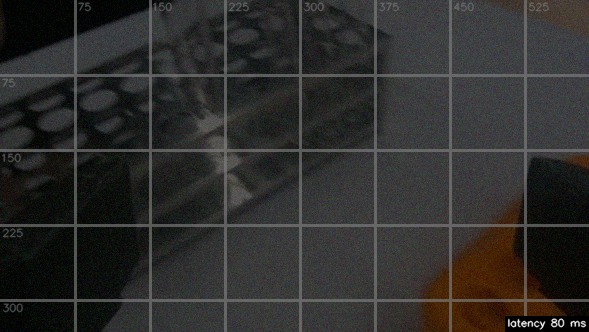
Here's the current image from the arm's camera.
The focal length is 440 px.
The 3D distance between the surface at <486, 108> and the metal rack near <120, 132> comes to 24.5 cm.
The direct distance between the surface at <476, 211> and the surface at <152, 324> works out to 18.9 cm.
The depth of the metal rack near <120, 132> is 21.8 cm.
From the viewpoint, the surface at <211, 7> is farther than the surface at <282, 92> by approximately 23.3 cm.
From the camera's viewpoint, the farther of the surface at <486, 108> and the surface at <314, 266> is the surface at <486, 108>.
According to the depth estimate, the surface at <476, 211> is 25.2 cm from the camera.
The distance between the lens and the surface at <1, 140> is 22.2 cm.
